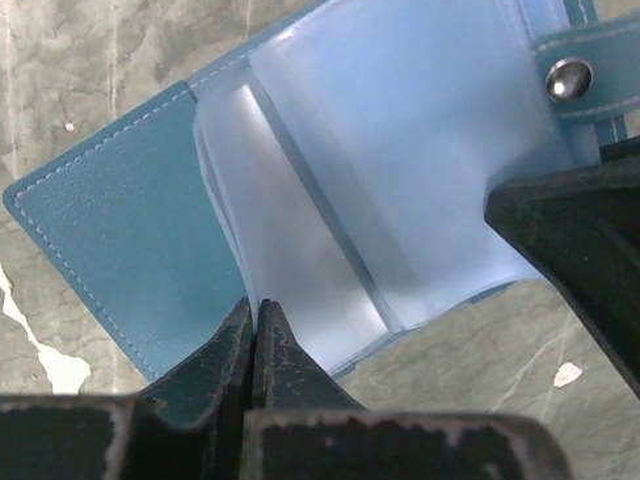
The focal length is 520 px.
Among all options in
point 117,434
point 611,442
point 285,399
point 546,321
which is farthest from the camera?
point 611,442

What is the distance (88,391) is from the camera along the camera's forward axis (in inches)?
6.82

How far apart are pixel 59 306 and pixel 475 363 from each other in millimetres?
142

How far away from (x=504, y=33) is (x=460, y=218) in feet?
0.15

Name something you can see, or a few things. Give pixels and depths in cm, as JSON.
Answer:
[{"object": "blue-grey card holder", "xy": [113, 210], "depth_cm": 14.0}]

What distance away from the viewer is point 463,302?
0.17 m

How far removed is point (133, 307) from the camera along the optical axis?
0.502ft

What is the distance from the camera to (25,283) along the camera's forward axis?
0.16m

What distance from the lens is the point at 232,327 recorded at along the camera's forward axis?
115mm

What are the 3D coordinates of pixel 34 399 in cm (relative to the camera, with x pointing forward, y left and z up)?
(3.2, 1.9, -1.0)

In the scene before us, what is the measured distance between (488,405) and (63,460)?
184mm

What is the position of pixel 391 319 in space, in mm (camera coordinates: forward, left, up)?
(161, -22, -25)

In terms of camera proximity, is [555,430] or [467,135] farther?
[555,430]

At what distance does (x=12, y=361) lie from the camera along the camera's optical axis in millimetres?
166

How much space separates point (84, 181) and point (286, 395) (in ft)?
0.30

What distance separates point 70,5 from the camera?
0.13 metres

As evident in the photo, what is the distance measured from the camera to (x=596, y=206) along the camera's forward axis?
0.11m

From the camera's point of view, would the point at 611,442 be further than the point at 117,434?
Yes
